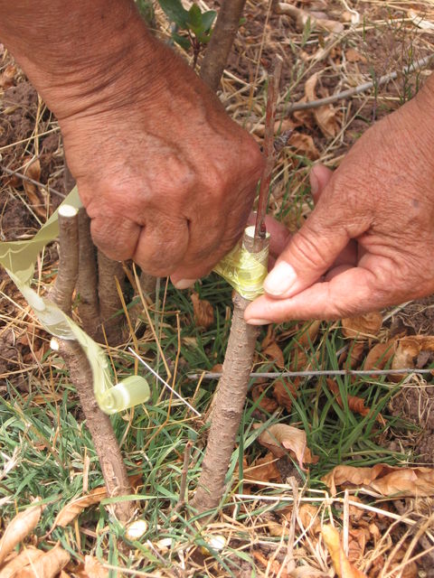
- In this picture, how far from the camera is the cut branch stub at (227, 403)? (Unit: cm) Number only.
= 50.0
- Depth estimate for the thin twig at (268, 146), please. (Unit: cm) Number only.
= 42.1
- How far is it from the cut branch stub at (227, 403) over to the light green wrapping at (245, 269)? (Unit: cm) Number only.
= 7.1
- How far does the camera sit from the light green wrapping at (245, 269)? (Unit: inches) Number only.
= 18.8
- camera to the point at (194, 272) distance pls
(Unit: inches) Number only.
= 19.7
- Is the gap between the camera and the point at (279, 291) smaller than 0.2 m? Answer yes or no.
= No.
